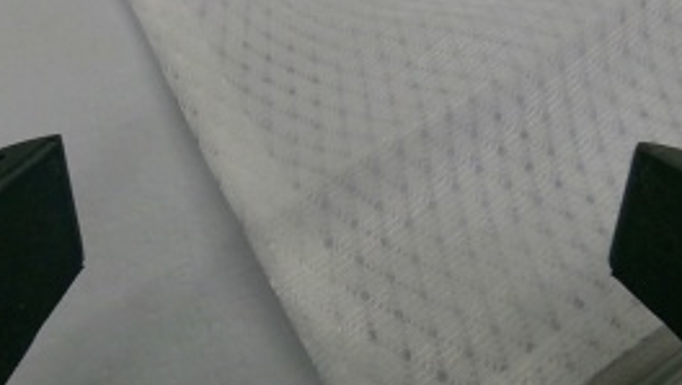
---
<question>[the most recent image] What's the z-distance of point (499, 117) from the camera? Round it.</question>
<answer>0.14 m.</answer>
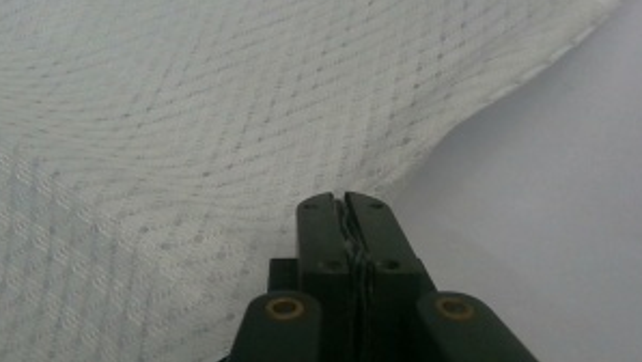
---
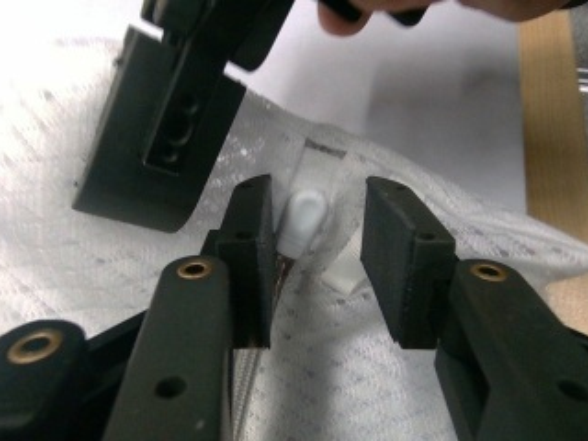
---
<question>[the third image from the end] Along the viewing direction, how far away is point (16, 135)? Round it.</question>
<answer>0.14 m.</answer>
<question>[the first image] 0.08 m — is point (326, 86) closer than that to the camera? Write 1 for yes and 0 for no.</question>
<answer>0</answer>
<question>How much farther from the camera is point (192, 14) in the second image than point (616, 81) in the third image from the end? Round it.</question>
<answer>0.04 m.</answer>
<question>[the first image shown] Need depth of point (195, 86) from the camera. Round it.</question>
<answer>0.14 m.</answer>
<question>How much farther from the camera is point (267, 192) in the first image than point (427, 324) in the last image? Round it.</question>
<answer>0.05 m.</answer>
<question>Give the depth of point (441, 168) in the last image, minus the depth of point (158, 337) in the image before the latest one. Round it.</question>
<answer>0.03 m.</answer>
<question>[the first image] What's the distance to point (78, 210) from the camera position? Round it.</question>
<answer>0.13 m.</answer>
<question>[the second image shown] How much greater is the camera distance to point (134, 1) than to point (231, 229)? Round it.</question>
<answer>0.06 m.</answer>
